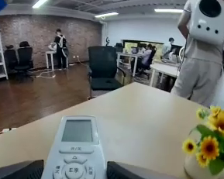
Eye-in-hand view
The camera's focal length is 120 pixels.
Using depth, how far is the spot at pixel (23, 152) from the spot at pixel (153, 18)? (Unit: metres) Digits only. 5.5
Is the spot at pixel (0, 166) less than 0.34 metres away from where the picture was taken? yes
Taking depth into account, what's the distance between the spot at pixel (44, 8) and the spot at pixel (0, 166)? (Unit: metres) Digits only. 5.1
Guess how far the spot at pixel (8, 109) is from the lens. (Unit: metres) Digits only. 1.4
I want to know how far the spot at pixel (44, 8) is from the camera. (Unit: metres) Digits only. 3.5
Kindly provide the distance between the spot at pixel (24, 137) and the spot at pixel (53, 29). (Unit: metres) Digits only. 5.1
Give the depth of the spot at pixel (23, 152) relative to the camera. (Unit: metres) Digits only. 0.2
Which lies at the greater depth: the spot at pixel (53, 29) or the spot at pixel (24, 137)? spot at pixel (53, 29)
